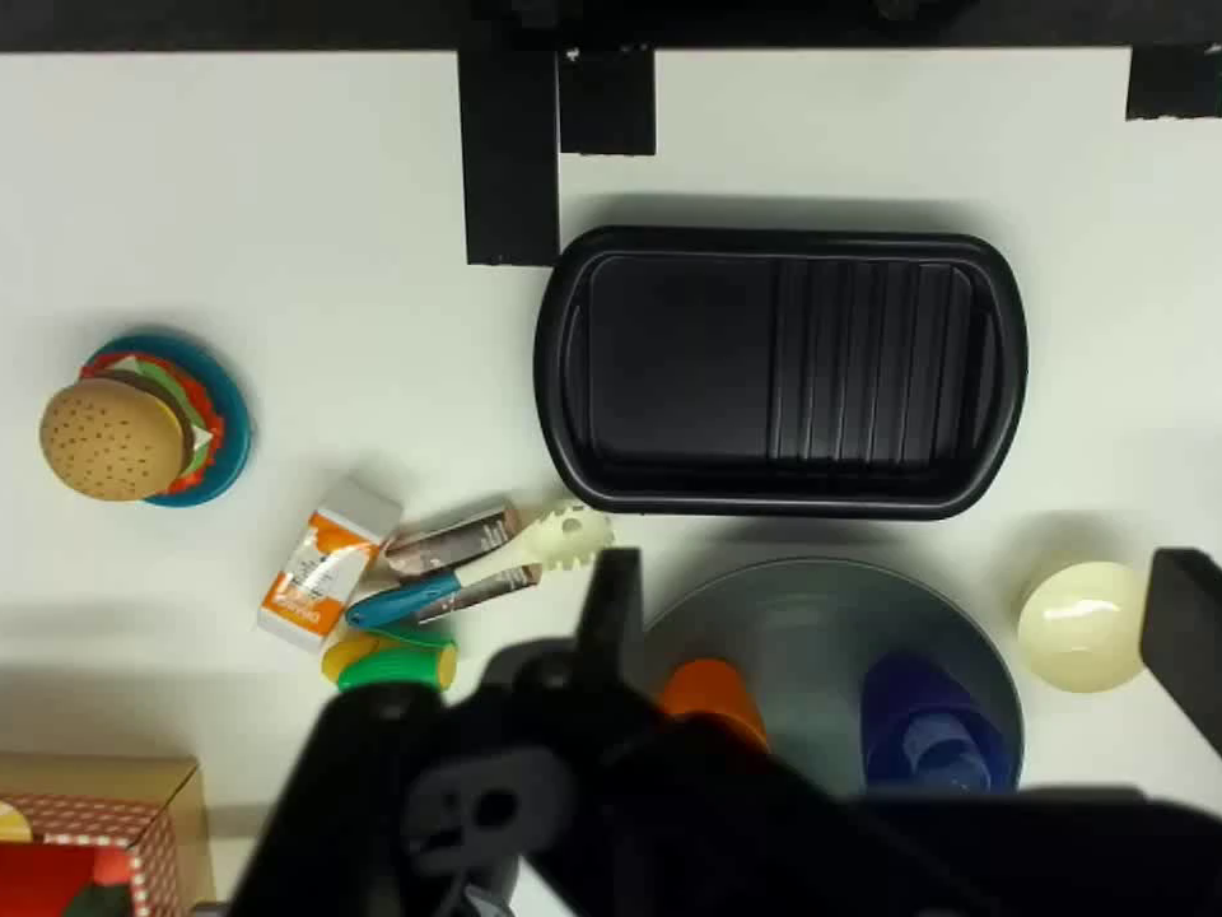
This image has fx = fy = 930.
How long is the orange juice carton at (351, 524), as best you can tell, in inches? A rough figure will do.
4
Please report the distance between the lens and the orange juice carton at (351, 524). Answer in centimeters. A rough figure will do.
50
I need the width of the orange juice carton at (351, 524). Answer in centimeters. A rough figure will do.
4
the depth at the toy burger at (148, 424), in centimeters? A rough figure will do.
47
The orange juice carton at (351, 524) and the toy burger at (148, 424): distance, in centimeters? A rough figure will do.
11
